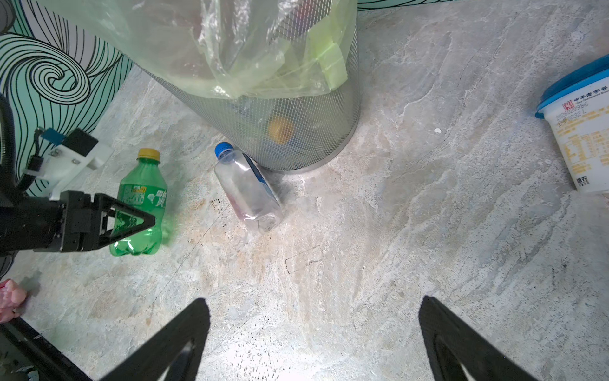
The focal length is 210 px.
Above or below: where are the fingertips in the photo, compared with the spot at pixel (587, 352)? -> above
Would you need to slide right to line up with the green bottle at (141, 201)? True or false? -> false
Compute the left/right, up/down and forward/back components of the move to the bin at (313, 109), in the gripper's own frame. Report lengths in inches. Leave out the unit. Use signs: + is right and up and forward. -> [0.1, 2.2, 6.9]
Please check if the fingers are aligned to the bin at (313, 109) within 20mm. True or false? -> false
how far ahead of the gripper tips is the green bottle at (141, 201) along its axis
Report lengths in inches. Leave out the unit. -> 8.5
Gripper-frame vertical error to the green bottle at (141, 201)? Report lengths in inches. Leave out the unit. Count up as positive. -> -2.8
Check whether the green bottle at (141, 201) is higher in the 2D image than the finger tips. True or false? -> true
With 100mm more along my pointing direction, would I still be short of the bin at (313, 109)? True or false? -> true
